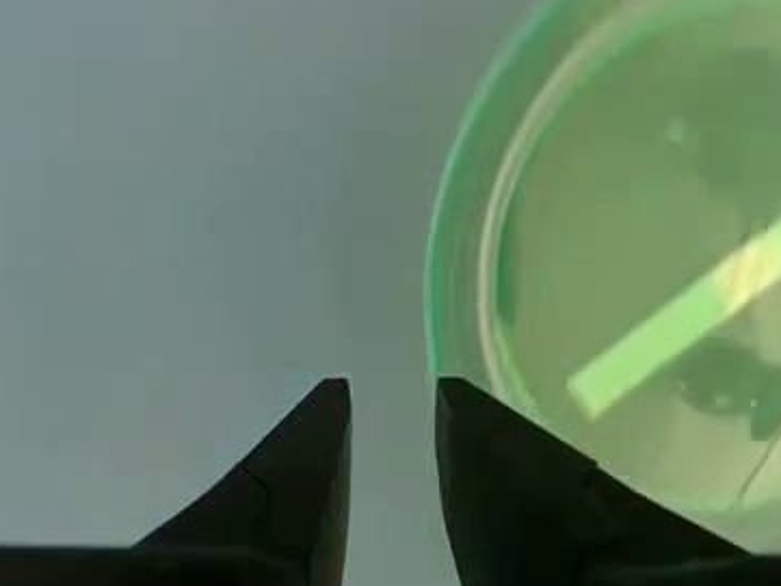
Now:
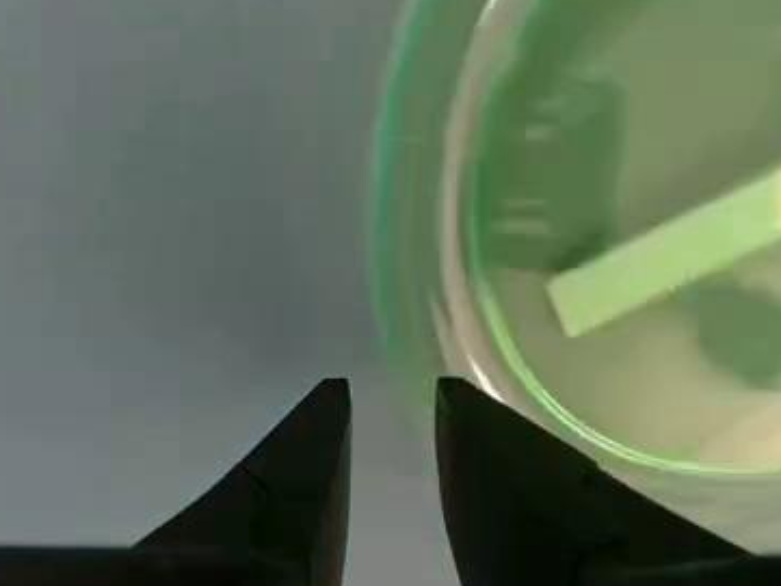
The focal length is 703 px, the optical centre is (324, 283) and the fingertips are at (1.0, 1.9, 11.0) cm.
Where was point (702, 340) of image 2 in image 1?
[697, 402]
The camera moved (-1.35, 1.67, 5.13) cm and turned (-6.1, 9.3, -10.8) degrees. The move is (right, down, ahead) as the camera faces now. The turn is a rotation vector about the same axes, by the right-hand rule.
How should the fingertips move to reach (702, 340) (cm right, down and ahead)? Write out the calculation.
Same point in image 1: (697, 402)
Lens distortion: small
With the camera's turn undone = (697, 402) rotated by (6.1, -9.3, 10.8) degrees = (538, 373)
Disparity in x = 538 − 702 = -164 px
Pixels from centre = 538 − 324 = 214 px
Depth = (focal length × move right − pixels from centre × move ahead) ÷ disparity = (703 × (-1.35) − 214 × 5.13) ÷ (-164) = (-949.05 − 1097.82) ÷ (-164) = -2046.87 ÷ (-164) = 12.5 cm
Right of the camera = (x − centre x) × depth ÷ focal length = (702 − 324) × 12.5 ÷ 703 = 6.7 cm
Down from the camera = (y − centre y) × depth ÷ focal length = (340 − 283) × 12.5 ÷ 703 = 1.0 cm
From the fingertips = (right, down, depth) − fingertips = (6.7, 1.0, 12.5) − (1.0, 1.9, 11.0) = (5.7, -0.9, 1.5) cm
Would closing now pinch that exact spot? no
